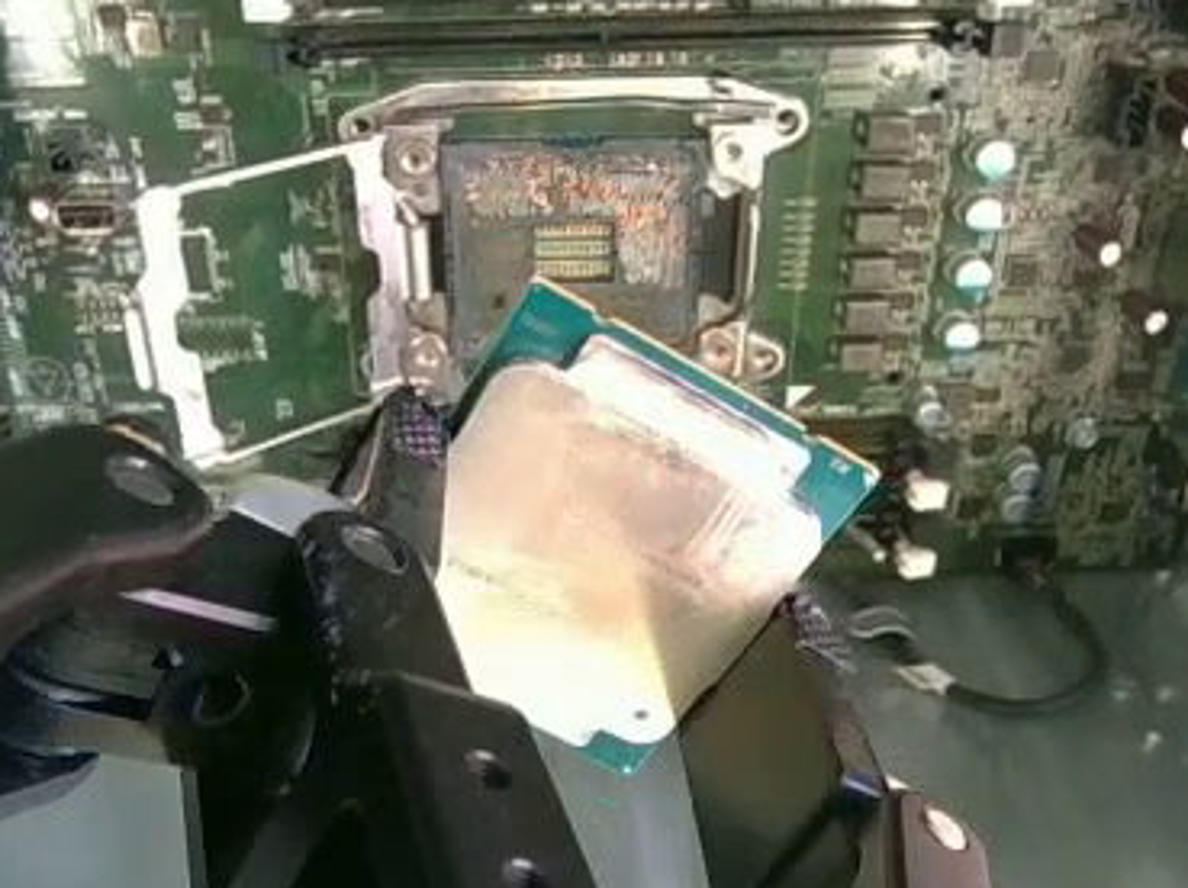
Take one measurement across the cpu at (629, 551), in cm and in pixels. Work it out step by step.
Actual span ≈ 4.2 cm
Edge pixels: (451, 447), (759, 627)
Apparent span = √((759 − 451)² + (627 − 447)²) = 357 px
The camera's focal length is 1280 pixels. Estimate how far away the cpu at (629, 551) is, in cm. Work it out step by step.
Depth = focal length × actual span ÷ apparent span = 1280 × 4.2 ÷ 357 = 15.1 cm
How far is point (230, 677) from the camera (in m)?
0.107
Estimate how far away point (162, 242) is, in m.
0.252
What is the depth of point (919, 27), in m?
0.264
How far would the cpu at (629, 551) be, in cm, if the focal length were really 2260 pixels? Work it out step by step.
Depth = focal length × actual span ÷ apparent span = 2260 × 4.2 ÷ 357 = 26.6 cm
